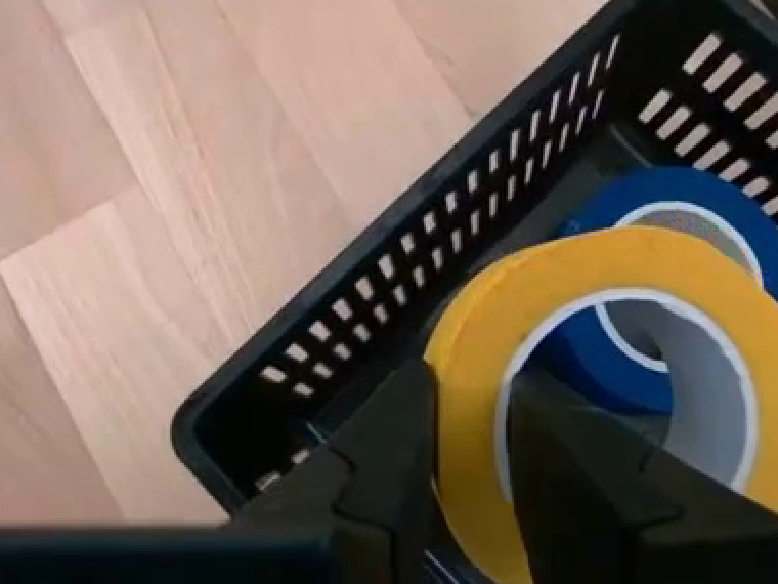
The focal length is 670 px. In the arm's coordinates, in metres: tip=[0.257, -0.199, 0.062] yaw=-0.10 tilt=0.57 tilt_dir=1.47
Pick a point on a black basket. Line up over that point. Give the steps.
Black basket: at (371, 355)
Going straight down, the gripper lands at: (474, 391)
Error right in the image ≈ -0.021 m
Error up in the image ≈ 0.013 m
Image right, in the arm's axes = (cos(yaw), sin(yaw)) = (cos(-0.10), sin(-0.10)) = (0.995, -0.100)
Image up, in the arm's axes = (-sin(yaw), cos(yaw)) = (0.100, 0.995)
Move = error right × image right + error up × image up = -0.021 × (0.995, -0.100) + 0.013 × (0.100, 0.995) = (-0.020, 0.015) m
New position = tip + move = (0.257, -0.199) + (-0.020, 0.015) = (0.237, -0.184) m
Length of the move = √((-0.020)² + 0.015²) = 0.025 m
Already lined up (within 0.02 m)? 0.025 ≥ 0.02, so no
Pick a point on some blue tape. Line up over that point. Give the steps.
Blue tape: at (684, 187)
Going straight down, the gripper lands at: (474, 391)
Error right in the image ≈ 0.054 m
Error up in the image ≈ 0.050 m
Image right, in the arm's axes = (cos(yaw), sin(yaw)) = (cos(-0.10), sin(-0.10)) = (0.995, -0.100)
Image up, in the arm's axes = (-sin(yaw), cos(yaw)) = (0.100, 0.995)
Move = error right × image right + error up × image up = 0.054 × (0.995, -0.100) + 0.050 × (0.100, 0.995) = (0.059, 0.044) m
New position = tip + move = (0.257, -0.199) + (0.059, 0.044) = (0.316, -0.155) m
Length of the move = √(0.059² + 0.044²) = 0.074 m
Already lined up (within 0.02 m)? 0.074 ≥ 0.02, so no
